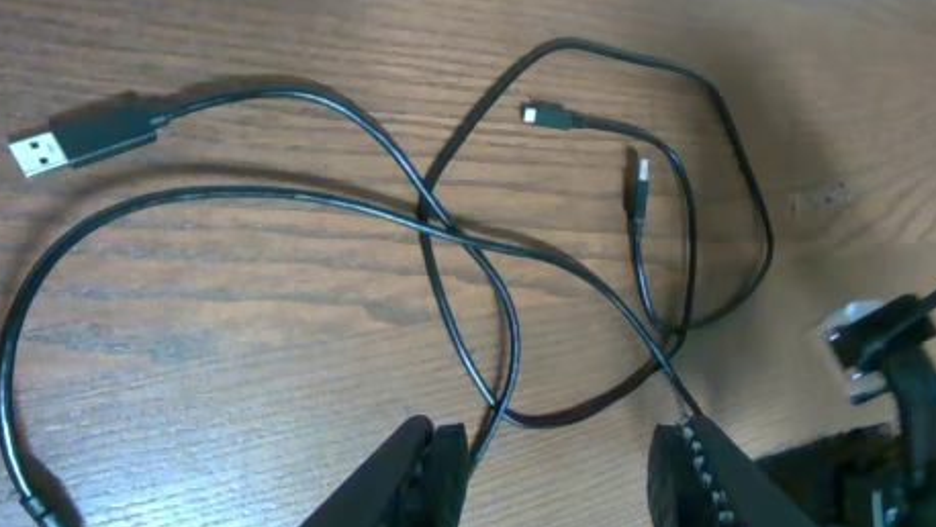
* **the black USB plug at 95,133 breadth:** 0.018 m
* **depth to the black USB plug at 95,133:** 0.224 m
